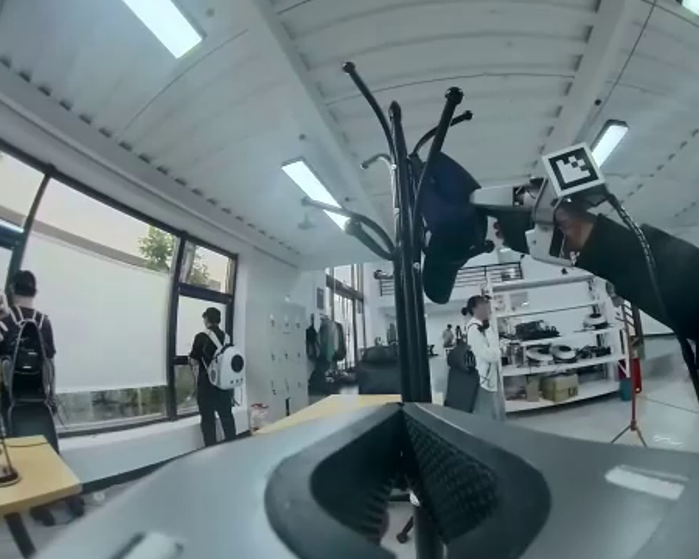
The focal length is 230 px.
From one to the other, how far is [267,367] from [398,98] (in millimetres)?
3186

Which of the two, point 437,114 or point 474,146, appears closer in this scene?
point 437,114

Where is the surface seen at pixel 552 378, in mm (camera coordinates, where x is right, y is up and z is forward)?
(2459, -1234, 2084)

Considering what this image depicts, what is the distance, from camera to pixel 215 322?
2.568 meters

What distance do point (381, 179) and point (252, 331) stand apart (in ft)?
8.309

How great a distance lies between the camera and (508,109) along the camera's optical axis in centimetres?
135.7

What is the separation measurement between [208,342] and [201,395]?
1.938 feet

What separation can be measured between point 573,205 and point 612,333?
4041 millimetres

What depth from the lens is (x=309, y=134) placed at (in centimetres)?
184.6

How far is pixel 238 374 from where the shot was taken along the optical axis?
242.9 cm

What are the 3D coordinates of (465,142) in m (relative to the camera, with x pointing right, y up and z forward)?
(0.983, 1.263, 1.781)

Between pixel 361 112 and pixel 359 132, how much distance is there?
205mm

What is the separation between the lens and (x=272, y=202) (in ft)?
9.382

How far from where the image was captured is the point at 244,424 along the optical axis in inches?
109.11

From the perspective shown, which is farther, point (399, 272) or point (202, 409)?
point (202, 409)

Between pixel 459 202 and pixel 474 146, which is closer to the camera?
pixel 459 202

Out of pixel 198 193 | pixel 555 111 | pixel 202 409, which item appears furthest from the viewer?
pixel 198 193

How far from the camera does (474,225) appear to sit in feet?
1.108

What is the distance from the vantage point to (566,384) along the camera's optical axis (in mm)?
1962

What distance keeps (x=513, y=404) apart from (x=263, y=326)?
3.478 meters

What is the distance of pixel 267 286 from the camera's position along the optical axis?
3820 millimetres

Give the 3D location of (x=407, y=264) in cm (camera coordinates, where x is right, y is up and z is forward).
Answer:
(8.9, 2.4, 35.6)

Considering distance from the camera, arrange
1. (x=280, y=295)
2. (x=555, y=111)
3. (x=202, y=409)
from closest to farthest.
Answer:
(x=555, y=111) → (x=202, y=409) → (x=280, y=295)
